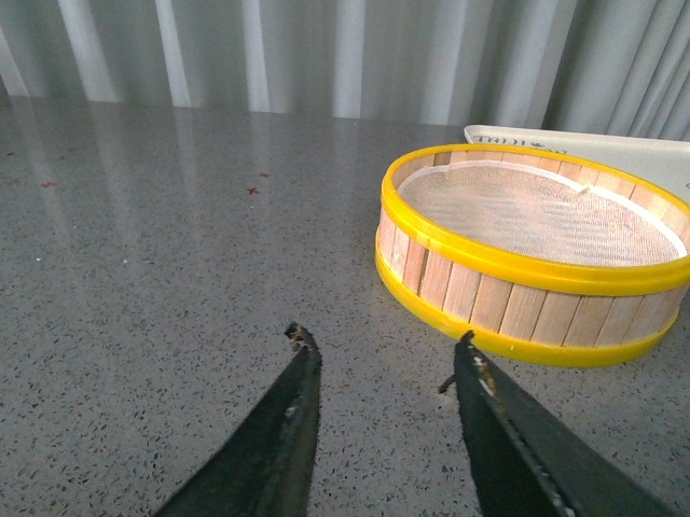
Of the point at (x=38, y=439) and the point at (x=543, y=50), the one farther from the camera is the point at (x=543, y=50).
Measured from the camera, the closer of the point at (x=53, y=263) and the point at (x=391, y=88) is the point at (x=53, y=263).
From the camera's viewpoint, the farther of the point at (x=455, y=87) and the point at (x=613, y=394) is the point at (x=455, y=87).
The distance from the camera to the point at (x=84, y=477) is 18.2 cm.
In the real scene, the point at (x=391, y=88) and the point at (x=613, y=394) are separated by 60.4 cm, point to point.
